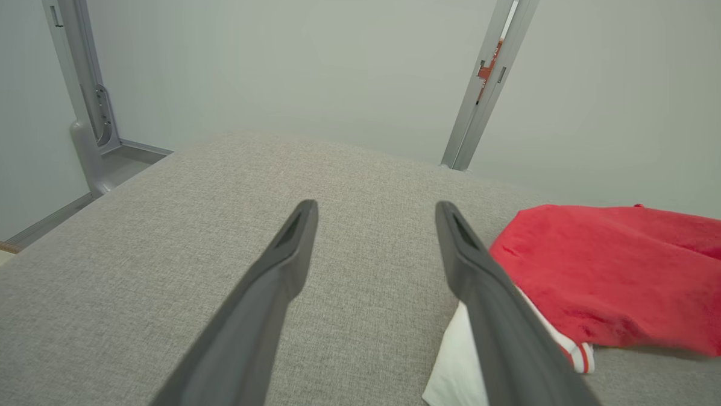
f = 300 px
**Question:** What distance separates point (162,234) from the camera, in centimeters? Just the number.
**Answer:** 25.1

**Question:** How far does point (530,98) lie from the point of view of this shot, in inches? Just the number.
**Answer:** 25.5

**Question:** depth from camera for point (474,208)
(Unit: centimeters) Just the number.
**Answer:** 35.1

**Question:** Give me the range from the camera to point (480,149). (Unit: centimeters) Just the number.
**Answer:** 73.3

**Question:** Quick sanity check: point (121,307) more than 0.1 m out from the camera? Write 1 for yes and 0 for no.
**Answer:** 1

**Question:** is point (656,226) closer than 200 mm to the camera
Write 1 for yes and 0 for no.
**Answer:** 0

